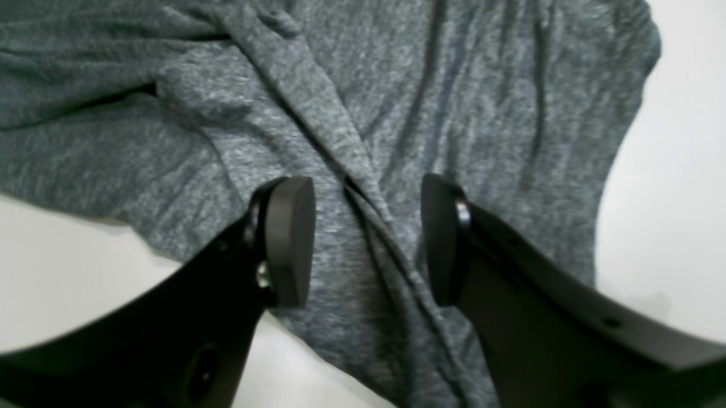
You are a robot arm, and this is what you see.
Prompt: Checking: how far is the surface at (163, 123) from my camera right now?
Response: 0.195m.

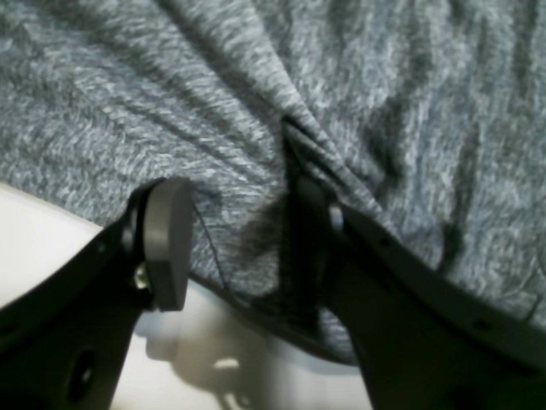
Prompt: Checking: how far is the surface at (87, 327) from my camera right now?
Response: 0.062m.

